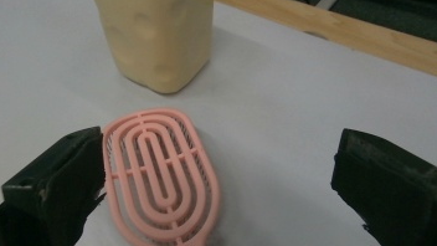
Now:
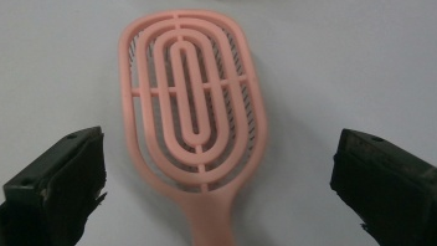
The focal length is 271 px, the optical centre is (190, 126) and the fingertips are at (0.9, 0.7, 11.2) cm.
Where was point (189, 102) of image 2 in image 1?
[156, 175]
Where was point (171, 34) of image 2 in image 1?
[137, 128]
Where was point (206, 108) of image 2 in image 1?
[170, 177]
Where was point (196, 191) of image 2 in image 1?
[172, 245]
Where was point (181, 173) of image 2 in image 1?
[158, 231]
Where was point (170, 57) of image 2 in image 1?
[138, 145]
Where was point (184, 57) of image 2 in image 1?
[149, 144]
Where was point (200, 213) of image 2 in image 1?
out of view
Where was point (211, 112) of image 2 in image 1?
[174, 179]
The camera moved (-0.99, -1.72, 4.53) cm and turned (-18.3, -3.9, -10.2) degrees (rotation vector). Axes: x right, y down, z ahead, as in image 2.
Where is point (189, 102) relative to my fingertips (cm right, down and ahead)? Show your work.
In image 1: (156, 175)
Lens distortion: small
Without the rotation = (156, 175) rotated by (18.3, 3.9, 10.2) degrees = (174, 83)
Shift in y = 83 − 102 = -19 px
Pixels from centre = 83 − 126 = -43 px
Depth = (focal length × move down − pixels from centre × move ahead) / shift = (271 × (-1.72) − (-43) × 4.53) / (-19) = (-466.12 − (-194.79)) / (-19) = -271.33 / (-19) = 14.3 cm
Right of the camera = (x − centre x) × depth / focal length = (189 − 190) × 14.3 / 271 = -0.1 cm
Down from the camera = (y − centre y) × depth / focal length = (102 − 126) × 14.3 / 271 = -1.3 cm
From the fingertips = (right, down, depth) − fingertips = (-0.1, -1.3, 14.3) − (0.9, 0.7, 11.2) = (-1.0, -2.0, 3.1) cm
Would the fingertips close on that exact spot? no
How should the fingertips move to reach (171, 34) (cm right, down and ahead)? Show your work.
In image 1: (137, 128)
Lens distortion: small
Without the rotation = (137, 128) rotated by (18.3, 3.9, 10.2) degrees = (162, 31)
Shift in x = 162 − 171 = -9 px, too small to triangulate
Depth ≈ 15.8 cm
Right of the camera = (x − centre x) × depth / focal length = (171 − 190) × 15.8 / 271 = -1.1 cm
Down from the camera = (y − centre y) × depth / focal length = (34 − 126) × 15.8 / 271 = -5.4 cm
From the fingertips = (right, down, depth) − fingertips = (-1.1, -5.4, 15.8) − (0.9, 0.7, 11.2) = (-2.0, -6.1, 4.6) cm
Would the fingertips close on that exact spot? no
